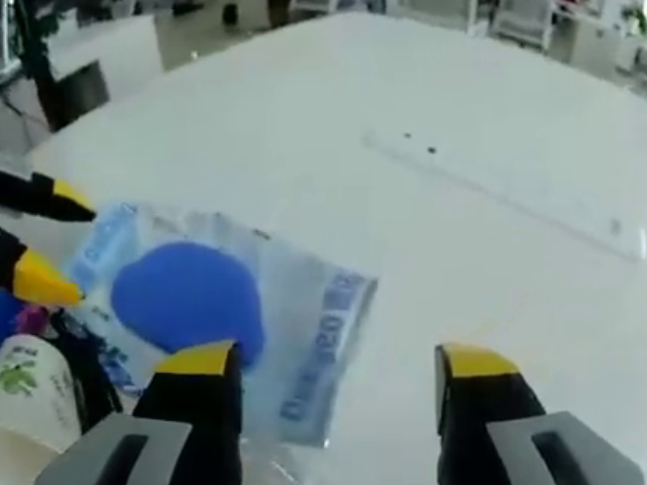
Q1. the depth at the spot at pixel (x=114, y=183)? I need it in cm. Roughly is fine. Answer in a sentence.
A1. The distance from the camera to the spot at pixel (x=114, y=183) is 29 cm.

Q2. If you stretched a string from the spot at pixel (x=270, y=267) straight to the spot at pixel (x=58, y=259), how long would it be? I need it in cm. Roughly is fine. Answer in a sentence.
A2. Taking depth into account, the spot at pixel (x=270, y=267) and the spot at pixel (x=58, y=259) are 20 cm apart.

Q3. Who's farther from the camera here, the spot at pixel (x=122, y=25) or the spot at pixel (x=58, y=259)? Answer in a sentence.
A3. Given the spot at pixel (x=122, y=25) and the spot at pixel (x=58, y=259), the farther one from the lens is the spot at pixel (x=122, y=25).

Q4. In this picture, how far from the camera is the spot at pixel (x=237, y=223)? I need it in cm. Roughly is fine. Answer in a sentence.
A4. The scene depth at the spot at pixel (x=237, y=223) is 22 cm.

